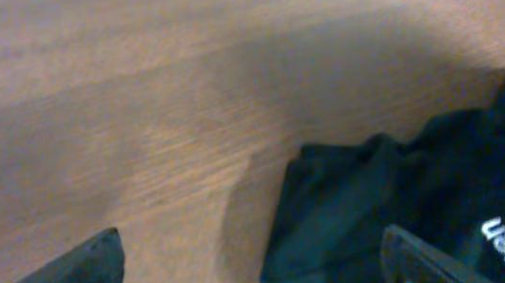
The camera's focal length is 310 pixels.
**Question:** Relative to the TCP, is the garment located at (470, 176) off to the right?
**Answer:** Yes

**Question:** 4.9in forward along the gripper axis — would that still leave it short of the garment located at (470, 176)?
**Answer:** No

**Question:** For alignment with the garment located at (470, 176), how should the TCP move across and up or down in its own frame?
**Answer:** Right 5.4in, down 1.4in

